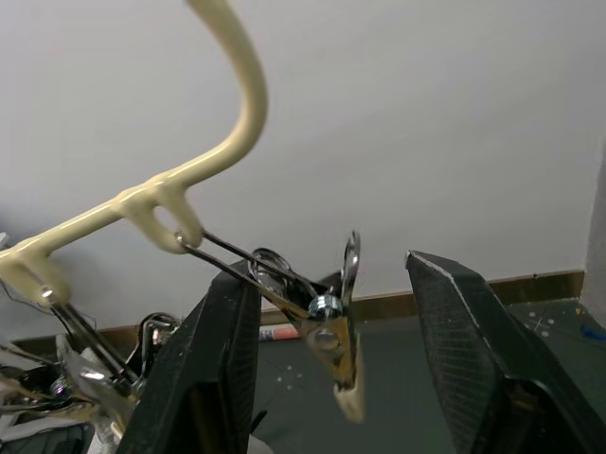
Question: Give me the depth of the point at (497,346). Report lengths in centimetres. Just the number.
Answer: 6.2

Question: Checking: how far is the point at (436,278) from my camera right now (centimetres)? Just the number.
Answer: 8.5

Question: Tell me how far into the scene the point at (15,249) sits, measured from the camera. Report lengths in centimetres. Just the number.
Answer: 9.2

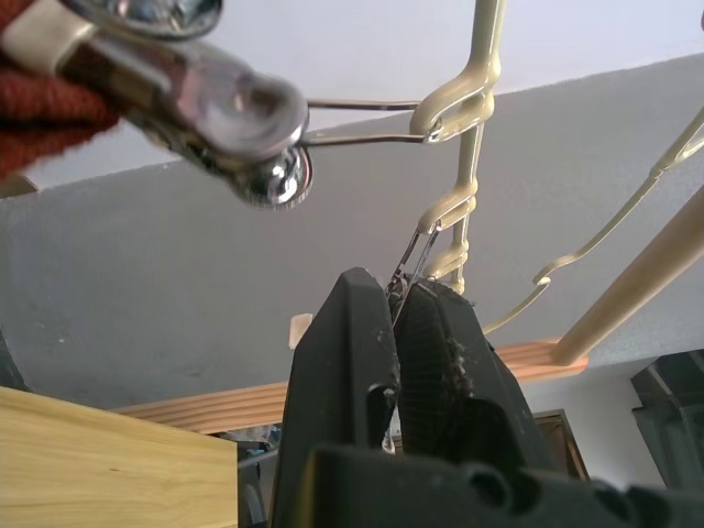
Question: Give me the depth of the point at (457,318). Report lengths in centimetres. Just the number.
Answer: 7.6

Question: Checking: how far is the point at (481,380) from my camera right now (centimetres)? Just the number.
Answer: 6.6

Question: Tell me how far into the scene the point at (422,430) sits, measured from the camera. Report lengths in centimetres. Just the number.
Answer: 6.8

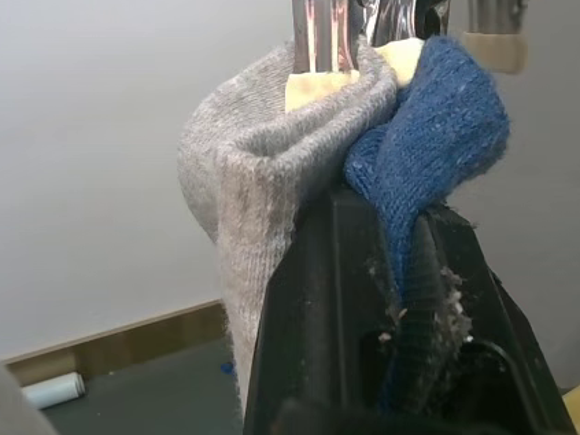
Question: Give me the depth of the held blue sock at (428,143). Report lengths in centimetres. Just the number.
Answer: 8.1

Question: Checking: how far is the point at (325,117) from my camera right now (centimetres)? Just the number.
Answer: 8.9

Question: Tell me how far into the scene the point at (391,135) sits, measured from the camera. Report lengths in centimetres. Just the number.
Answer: 8.5

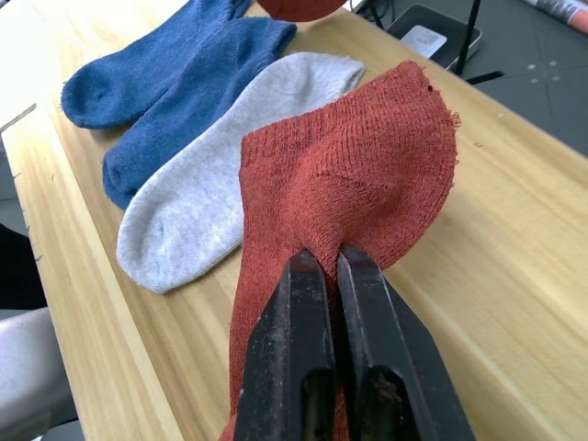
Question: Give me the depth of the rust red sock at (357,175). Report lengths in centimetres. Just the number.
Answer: 10.4

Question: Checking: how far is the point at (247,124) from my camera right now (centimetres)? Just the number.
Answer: 22.9

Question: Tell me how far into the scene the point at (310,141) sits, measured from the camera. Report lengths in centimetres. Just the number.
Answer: 12.3

